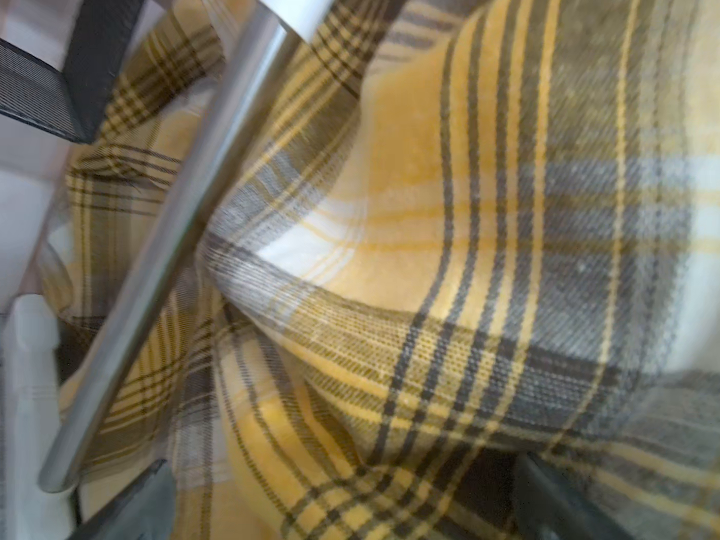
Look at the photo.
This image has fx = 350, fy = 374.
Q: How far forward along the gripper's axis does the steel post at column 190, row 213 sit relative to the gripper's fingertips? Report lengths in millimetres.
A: The steel post at column 190, row 213 is 96 mm ahead.
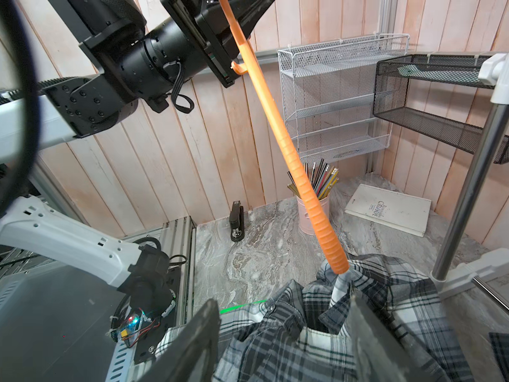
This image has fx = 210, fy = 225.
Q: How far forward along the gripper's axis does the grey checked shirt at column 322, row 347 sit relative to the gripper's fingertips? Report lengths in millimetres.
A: The grey checked shirt at column 322, row 347 is 68 mm ahead.
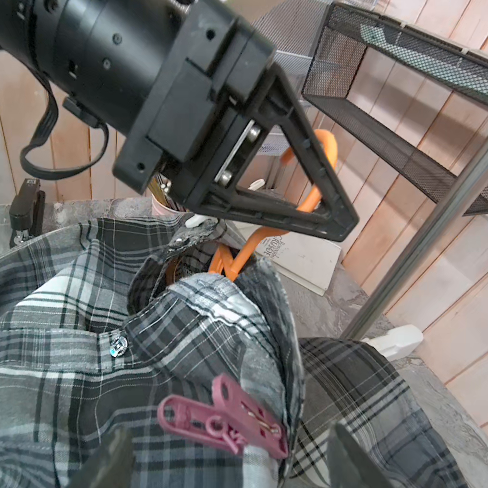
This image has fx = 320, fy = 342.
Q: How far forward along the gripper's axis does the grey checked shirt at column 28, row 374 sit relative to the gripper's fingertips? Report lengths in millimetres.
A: The grey checked shirt at column 28, row 374 is 72 mm ahead.
